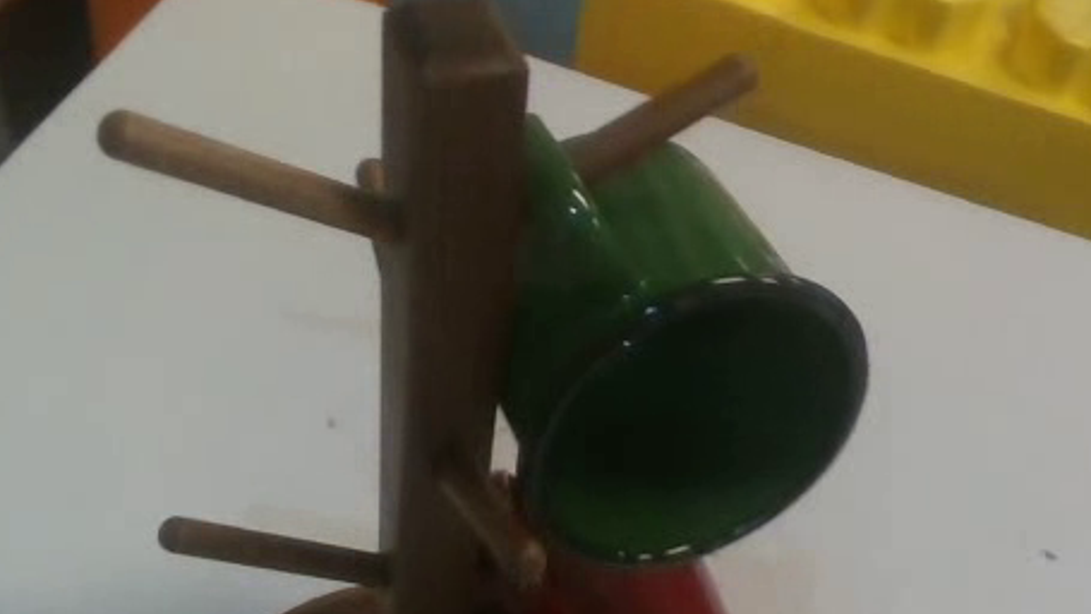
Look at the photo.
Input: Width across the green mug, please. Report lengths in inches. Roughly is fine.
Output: 3 inches
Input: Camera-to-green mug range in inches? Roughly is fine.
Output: 15 inches
